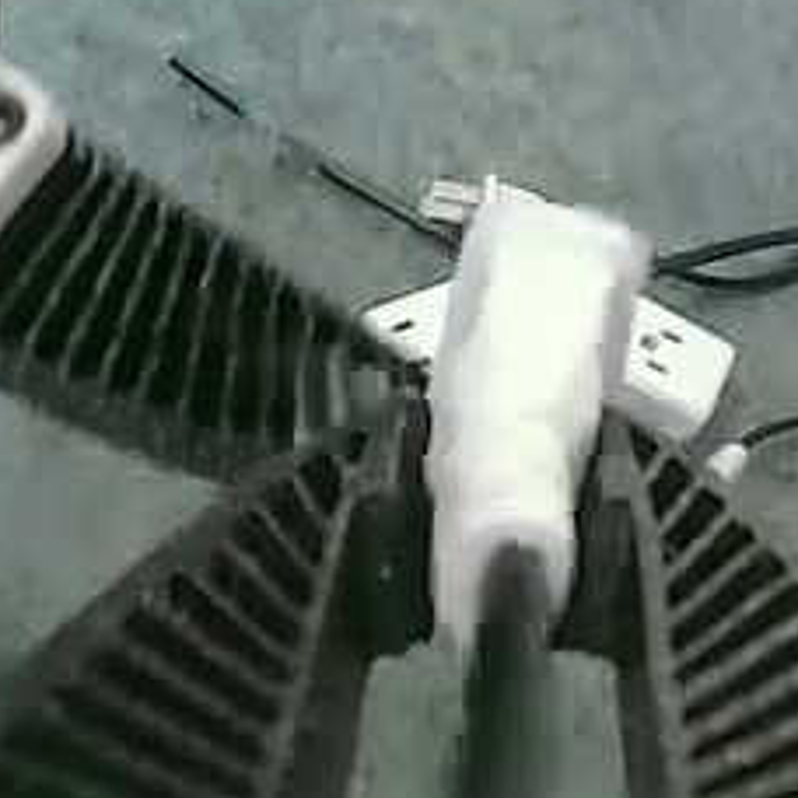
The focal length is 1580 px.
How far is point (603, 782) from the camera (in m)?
0.393
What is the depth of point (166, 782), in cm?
8.5
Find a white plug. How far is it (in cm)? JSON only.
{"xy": [509, 453], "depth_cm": 12.4}
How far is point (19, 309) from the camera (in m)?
0.130
